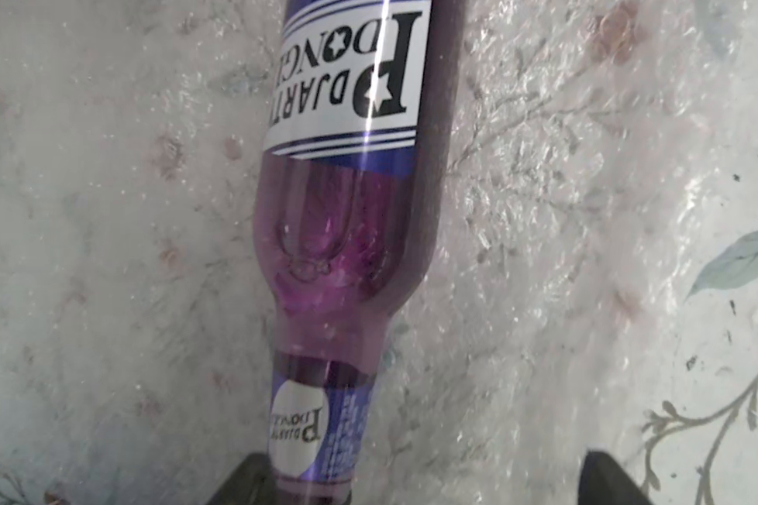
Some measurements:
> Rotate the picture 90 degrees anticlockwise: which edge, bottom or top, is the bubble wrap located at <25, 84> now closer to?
Bottom.
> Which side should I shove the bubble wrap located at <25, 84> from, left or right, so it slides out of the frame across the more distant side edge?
Left.
